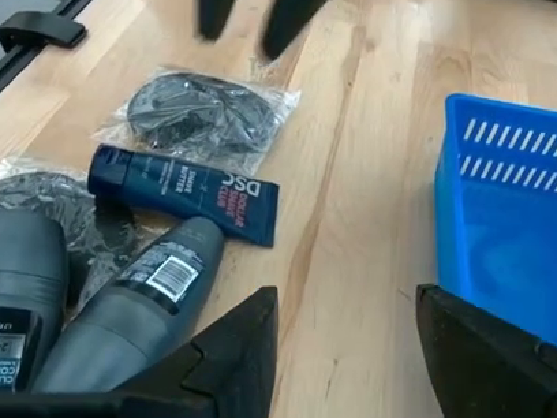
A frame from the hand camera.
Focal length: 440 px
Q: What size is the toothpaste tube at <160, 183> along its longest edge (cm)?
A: 10.2 centimetres.
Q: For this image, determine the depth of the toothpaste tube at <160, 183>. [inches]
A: 9.3 inches.
